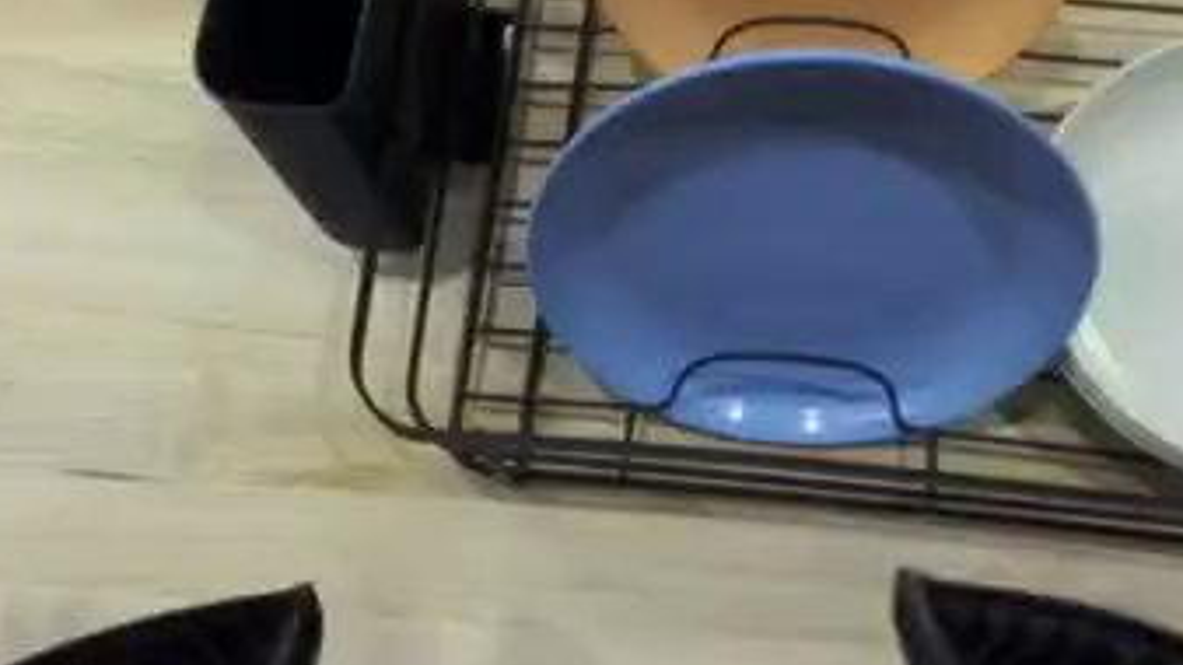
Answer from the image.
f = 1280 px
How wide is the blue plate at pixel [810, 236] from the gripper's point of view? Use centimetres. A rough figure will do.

17 cm

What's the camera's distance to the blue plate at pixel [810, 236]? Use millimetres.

411 mm

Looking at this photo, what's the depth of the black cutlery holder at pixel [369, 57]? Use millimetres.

397 mm

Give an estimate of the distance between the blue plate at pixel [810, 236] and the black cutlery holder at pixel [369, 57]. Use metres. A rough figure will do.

0.15 m

